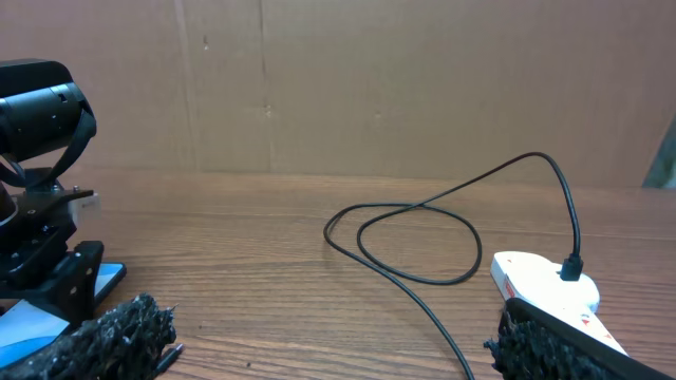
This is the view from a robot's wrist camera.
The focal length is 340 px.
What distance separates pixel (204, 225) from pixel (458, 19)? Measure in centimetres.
48.0

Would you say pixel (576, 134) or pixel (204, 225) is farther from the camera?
pixel (576, 134)

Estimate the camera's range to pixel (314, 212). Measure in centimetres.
51.4

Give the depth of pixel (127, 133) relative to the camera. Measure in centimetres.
64.0

